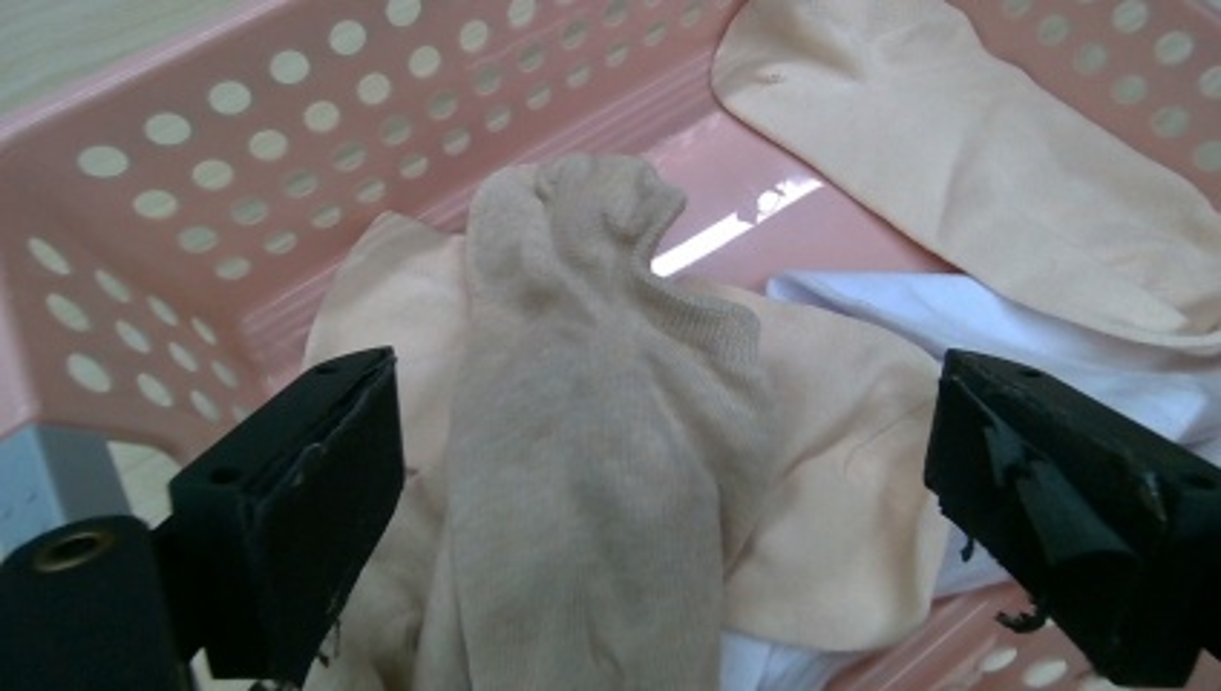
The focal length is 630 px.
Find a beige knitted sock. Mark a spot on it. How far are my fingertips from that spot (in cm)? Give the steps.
Where the fingertips would meet: at (663, 387), depth ≈ 11.4 cm
Beige knitted sock: at (611, 453), depth ≈ 13.8 cm
Ahead = object depth - fingertip depth = 13.8 - 11.4 = 2.4 cm
Right of the fingertips ≈ -0.9 cm
Down from the fingertips ≈ 1.6 cm
Distance = √(ahead² + right² + down²) = √(2.4² + (-0.9)² + 1.6²) = 3.0 cm
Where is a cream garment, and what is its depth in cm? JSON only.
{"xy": [842, 559], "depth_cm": 14.4}
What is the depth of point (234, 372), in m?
0.17
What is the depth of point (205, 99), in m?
0.14
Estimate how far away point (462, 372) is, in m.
0.17
